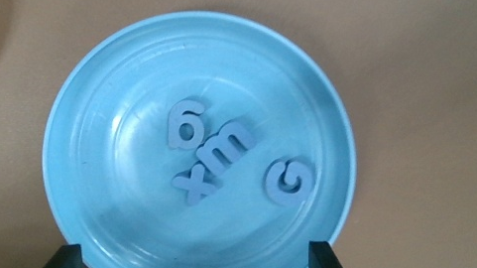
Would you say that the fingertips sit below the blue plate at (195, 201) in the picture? yes
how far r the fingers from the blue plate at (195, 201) 9.9cm
